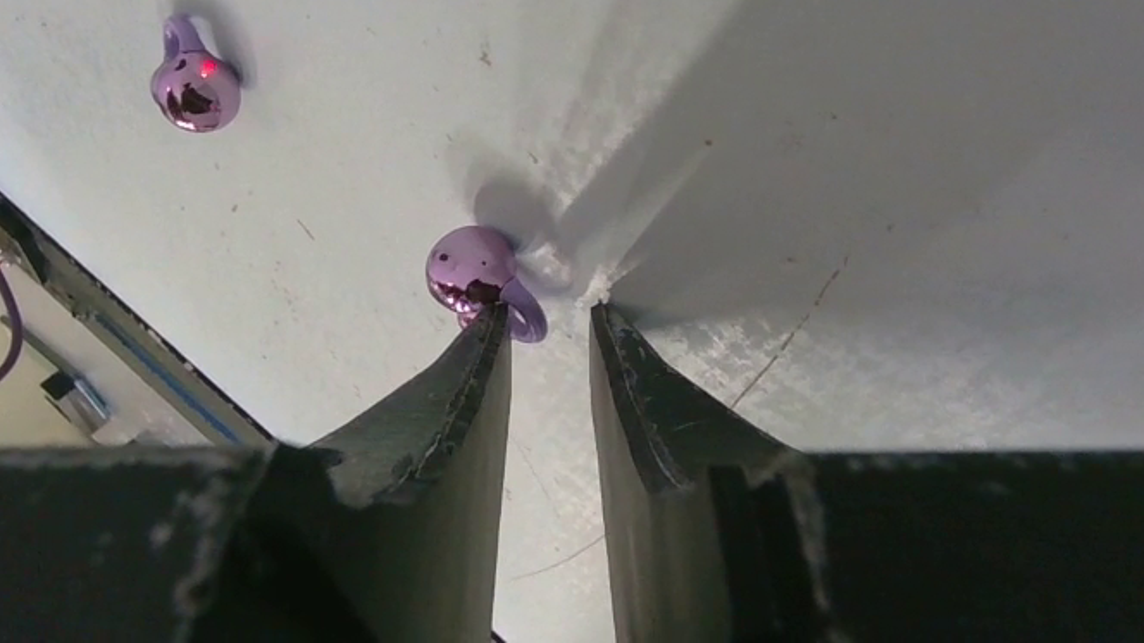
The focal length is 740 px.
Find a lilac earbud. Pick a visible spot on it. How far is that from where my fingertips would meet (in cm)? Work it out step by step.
Where the fingertips would meet: at (551, 317), depth ≈ 14.9 cm
Lilac earbud: at (195, 81), depth ≈ 16.9 cm
Forward = object depth - fingertip depth = 16.9 - 14.9 = 2.0 cm
Right of the fingertips ≈ -8.2 cm
Down from the fingertips ≈ -5.2 cm
Straight-line distance = √(forward² + right² + down²) = √(2.0² + (-8.2)² + (-5.2)²) = 9.9 cm
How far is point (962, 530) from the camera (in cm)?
3.2
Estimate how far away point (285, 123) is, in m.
0.18
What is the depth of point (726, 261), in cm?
12.0
